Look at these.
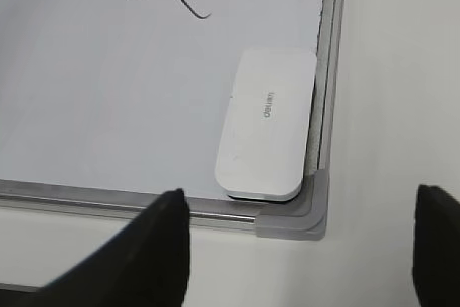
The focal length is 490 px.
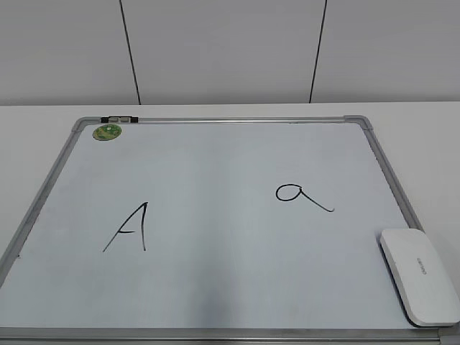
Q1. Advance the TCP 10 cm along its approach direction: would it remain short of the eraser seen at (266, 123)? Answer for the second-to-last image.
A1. Yes.

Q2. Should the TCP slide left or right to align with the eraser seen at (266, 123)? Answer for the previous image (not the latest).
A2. left

